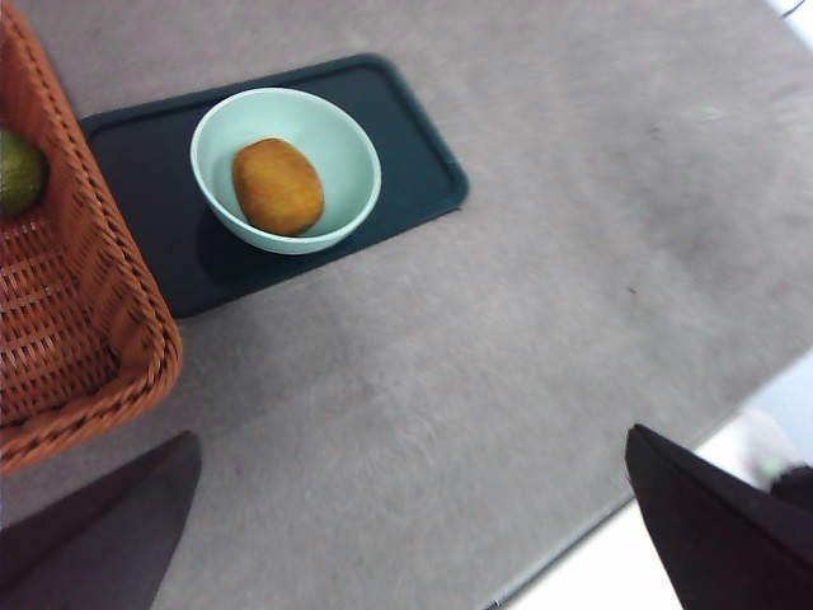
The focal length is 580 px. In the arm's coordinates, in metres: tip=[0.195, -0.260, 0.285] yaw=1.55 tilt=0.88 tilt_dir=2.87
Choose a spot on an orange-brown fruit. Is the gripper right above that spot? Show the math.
Orange-brown fruit: at (277, 187)
Where the gripper would land: (293, 552)
Gap right in the image ≈ -0.037 m
Gap up in the image ≈ 0.219 m
Image right, in the arm's axes = (cos(yaw), sin(yaw)) = (cos(1.55), sin(1.55)) = (0.021, 1.000)
Image up, in the arm's axes = (-sin(yaw), cos(yaw)) = (-1.000, 0.021)
Move = gap right × image right + gap up × image up = -0.037 × (0.021, 1.000) + 0.219 × (-1.000, 0.021) = (-0.220, -0.032) m
Target = tip + move = (0.195, -0.260) + (-0.220, -0.032) = (-0.025, -0.292) m
Distance to move = √((-0.220)² + (-0.032)²) = 0.222 m
Lined up (within 0.02 m)? 0.222 ≥ 0.02, so no
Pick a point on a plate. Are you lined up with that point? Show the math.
Plate: at (413, 141)
Where the gripper would land: (293, 552)
Gap right in the image ≈ 0.069 m
Gap up in the image ≈ 0.324 m
Image right, in the arm's axes = (cos(yaw), sin(yaw)) = (cos(1.55), sin(1.55)) = (0.021, 1.000)
Image up, in the arm's axes = (-sin(yaw), cos(yaw)) = (-1.000, 0.021)
Move = gap right × image right + gap up × image up = 0.069 × (0.021, 1.000) + 0.324 × (-1.000, 0.021) = (-0.323, 0.076) m
Target = tip + move = (0.195, -0.260) + (-0.323, 0.076) = (-0.128, -0.184) m
Distance to move = √((-0.323)² + 0.076²) = 0.332 m
Lined up (within 0.02 m)? 0.332 ≥ 0.02, so no
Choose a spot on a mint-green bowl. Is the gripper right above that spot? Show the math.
Mint-green bowl: at (346, 141)
Where the gripper would land: (293, 552)
Gap right in the image ≈ 0.007 m
Gap up in the image ≈ 0.273 m
Image right, in the arm's axes = (cos(yaw), sin(yaw)) = (cos(1.55), sin(1.55)) = (0.021, 1.000)
Image up, in the arm's axes = (-sin(yaw), cos(yaw)) = (-1.000, 0.021)
Move = gap right × image right + gap up × image up = 0.007 × (0.021, 1.000) + 0.273 × (-1.000, 0.021) = (-0.273, 0.013) m
Target = tip + move = (0.195, -0.260) + (-0.273, 0.013) = (-0.078, -0.247) m
Distance to move = √((-0.273)² + 0.013²) = 0.273 m
Lined up (within 0.02 m)? 0.273 ≥ 0.02, so no
